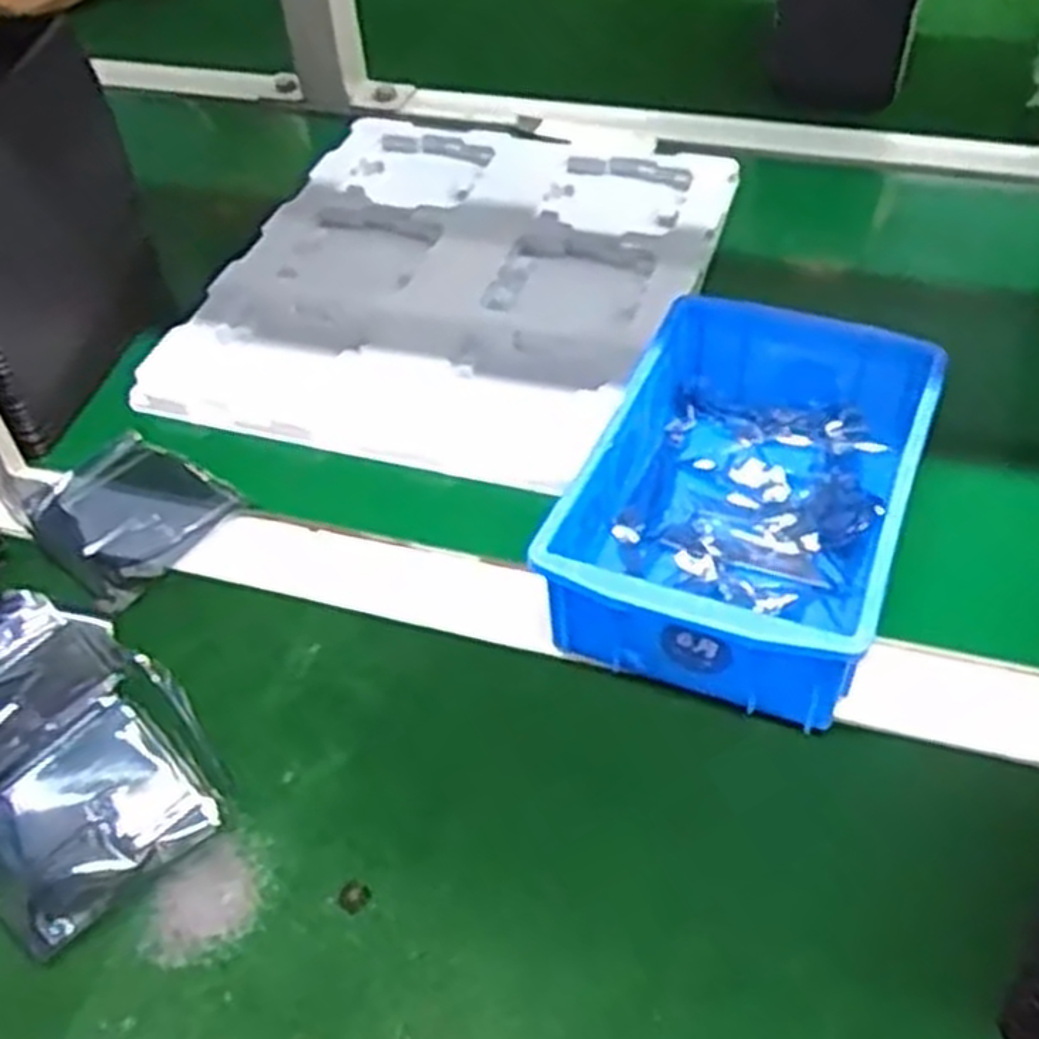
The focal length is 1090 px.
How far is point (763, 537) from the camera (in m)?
0.451
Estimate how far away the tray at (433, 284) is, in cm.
66.0
